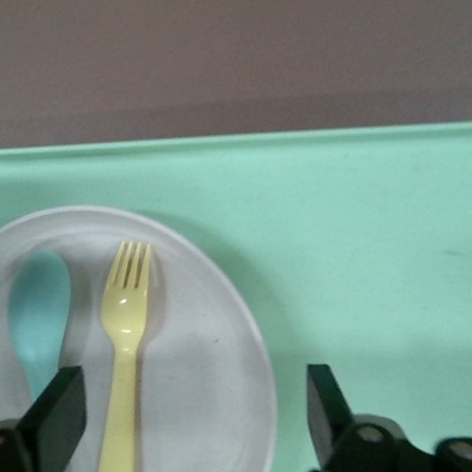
Input: Distance from the end of the fingers to the fork, please.
Output: Approximately 96 millimetres.
Input: In this image, is the tray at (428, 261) less than 190 millimetres from the tips of the fingers? (Y/N)
Output: Y
Input: Depth of the plate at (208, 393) from the viewer?
Output: 245 millimetres, roughly.
Input: Shift needed to aim at the plate, excluding any forward motion?
Output: 2 millimetres right and 45 millimetres down to line up with the plate.
